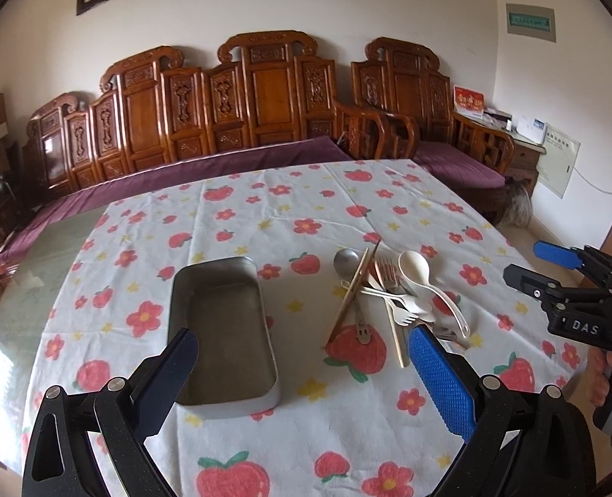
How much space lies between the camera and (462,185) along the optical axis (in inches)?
37.66

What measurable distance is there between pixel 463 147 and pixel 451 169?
0.551 meters

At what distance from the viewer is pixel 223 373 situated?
0.922ft

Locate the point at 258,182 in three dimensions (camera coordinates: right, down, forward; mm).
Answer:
(-126, -175, 672)

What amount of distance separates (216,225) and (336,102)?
3.430 feet

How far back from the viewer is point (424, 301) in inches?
13.13

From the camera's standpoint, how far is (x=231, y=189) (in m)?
0.650

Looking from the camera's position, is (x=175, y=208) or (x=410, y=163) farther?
(x=410, y=163)

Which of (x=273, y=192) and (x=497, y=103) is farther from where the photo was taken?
(x=497, y=103)

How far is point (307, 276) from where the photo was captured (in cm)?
40.8

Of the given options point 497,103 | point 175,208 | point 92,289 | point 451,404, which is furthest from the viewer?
point 497,103

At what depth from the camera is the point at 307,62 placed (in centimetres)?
111.5

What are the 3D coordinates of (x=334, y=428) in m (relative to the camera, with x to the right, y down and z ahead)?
(0.031, 0.193, 0.231)

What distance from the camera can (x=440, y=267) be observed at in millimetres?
417

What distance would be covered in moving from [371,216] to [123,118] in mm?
1379

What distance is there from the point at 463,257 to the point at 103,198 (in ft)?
4.496

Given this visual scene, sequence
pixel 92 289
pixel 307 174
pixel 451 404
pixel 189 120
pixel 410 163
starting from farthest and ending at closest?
1. pixel 189 120
2. pixel 410 163
3. pixel 307 174
4. pixel 92 289
5. pixel 451 404

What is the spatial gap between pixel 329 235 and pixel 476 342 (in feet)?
1.050

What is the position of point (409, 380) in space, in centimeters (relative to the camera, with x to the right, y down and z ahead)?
(12.6, 15.8, 26.9)

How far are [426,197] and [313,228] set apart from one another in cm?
32.5

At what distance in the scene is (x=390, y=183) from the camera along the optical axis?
66.9 centimetres

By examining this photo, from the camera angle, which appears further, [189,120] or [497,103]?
[497,103]

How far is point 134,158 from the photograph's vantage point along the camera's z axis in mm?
1141
